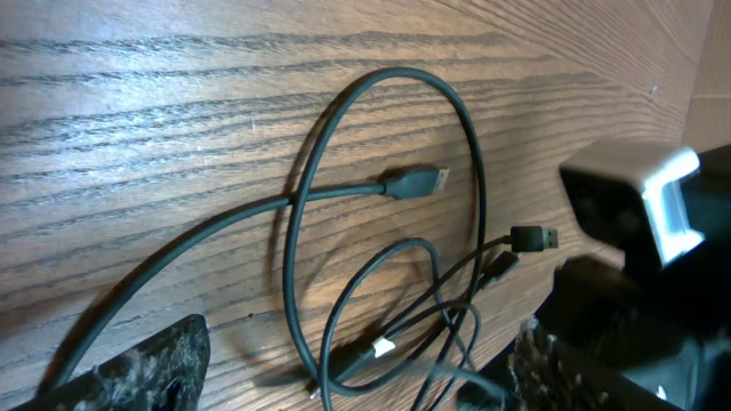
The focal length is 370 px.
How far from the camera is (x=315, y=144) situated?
0.449 ft

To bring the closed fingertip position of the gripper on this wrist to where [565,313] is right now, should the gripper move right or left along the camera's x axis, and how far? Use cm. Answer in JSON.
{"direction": "right", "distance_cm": 8.9}

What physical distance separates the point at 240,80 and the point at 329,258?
0.251ft

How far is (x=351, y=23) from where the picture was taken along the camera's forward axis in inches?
5.48

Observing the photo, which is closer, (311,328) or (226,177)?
(226,177)

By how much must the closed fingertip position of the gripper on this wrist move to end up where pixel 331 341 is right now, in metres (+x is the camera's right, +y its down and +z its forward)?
(-0.014, 0.027, 0.070)

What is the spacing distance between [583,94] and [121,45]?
338mm

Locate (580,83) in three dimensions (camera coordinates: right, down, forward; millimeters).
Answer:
(180, -103, 310)

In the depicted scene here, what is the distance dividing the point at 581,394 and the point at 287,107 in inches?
4.46

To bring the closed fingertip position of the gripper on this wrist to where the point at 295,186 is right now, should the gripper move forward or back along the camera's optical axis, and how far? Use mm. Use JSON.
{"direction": "forward", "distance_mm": 41}

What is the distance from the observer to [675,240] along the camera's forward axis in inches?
5.14

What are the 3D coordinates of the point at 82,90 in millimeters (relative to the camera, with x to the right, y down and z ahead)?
(-69, -28, 89)

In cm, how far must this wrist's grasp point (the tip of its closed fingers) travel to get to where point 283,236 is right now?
5.6

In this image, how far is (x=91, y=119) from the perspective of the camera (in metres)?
0.092

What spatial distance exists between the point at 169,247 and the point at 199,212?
0.51 inches

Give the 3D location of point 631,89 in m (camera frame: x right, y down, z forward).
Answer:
(0.298, -0.131, 0.413)

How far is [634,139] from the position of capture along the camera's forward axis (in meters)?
0.469

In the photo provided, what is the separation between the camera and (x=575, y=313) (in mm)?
160

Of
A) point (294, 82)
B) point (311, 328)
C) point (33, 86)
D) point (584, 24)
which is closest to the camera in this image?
point (33, 86)

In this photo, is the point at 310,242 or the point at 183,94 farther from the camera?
the point at 310,242

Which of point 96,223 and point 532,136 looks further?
point 532,136

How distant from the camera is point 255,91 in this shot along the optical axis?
0.119 meters

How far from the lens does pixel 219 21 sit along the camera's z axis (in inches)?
4.23

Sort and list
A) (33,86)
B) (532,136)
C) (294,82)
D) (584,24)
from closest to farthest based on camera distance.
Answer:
(33,86)
(294,82)
(532,136)
(584,24)

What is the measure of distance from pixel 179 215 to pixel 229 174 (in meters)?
0.019

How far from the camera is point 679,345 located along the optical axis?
0.128 metres
